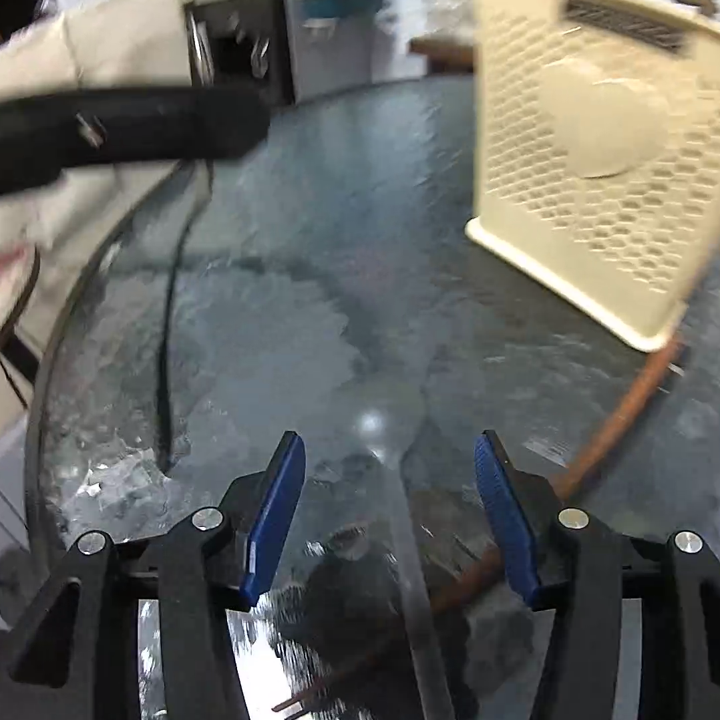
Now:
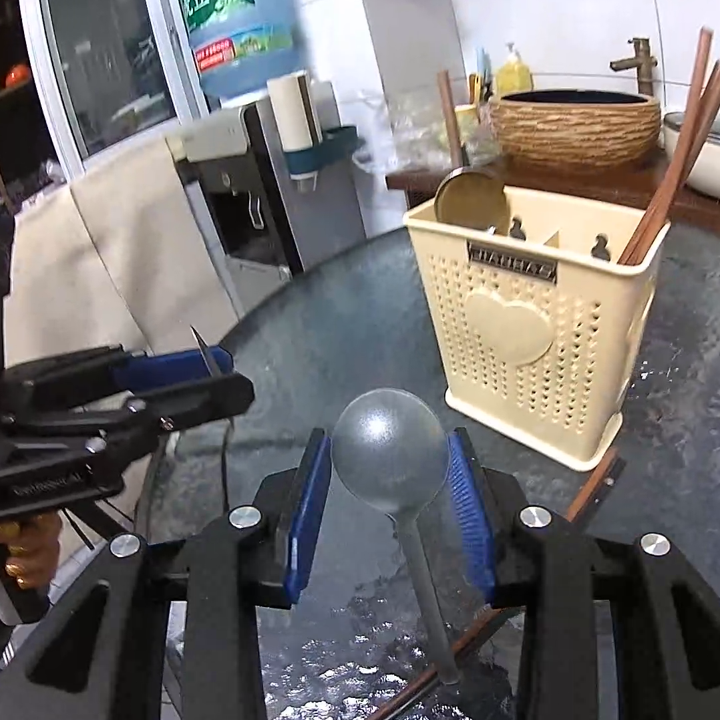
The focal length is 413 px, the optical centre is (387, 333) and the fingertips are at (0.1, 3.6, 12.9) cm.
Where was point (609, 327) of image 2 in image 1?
out of view
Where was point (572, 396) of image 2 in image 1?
[666, 233]
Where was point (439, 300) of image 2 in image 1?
[500, 79]
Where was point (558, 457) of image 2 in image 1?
[614, 327]
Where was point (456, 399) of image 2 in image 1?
[484, 230]
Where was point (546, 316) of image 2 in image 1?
[658, 103]
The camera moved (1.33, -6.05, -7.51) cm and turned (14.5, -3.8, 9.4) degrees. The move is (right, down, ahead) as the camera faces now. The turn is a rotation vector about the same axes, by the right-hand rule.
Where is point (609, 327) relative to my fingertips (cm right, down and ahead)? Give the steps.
Match in image 1: out of view, so can't triangulate
Depth by eye: about 16.9 cm
Right of the camera: about 10.1 cm
Down from the camera: about -0.3 cm
Offset = (right, down, depth) - fingertips = (10.1, -0.3, 16.9) - (0.1, 3.6, 12.9) = (10.0, -3.9, 4.0) cm
Is that point where the fingertips would close? no
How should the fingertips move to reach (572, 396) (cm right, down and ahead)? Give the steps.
Match in image 1: (666, 233)
Lens distortion: too large to triangulate
Depth by eye: about 21.3 cm
Right of the camera: about 10.4 cm
Down from the camera: about 3.5 cm
Offset = (right, down, depth) - fingertips = (10.4, 3.5, 21.3) - (0.1, 3.6, 12.9) = (10.3, -0.1, 8.4) cm
Is that point where the fingertips would close? no
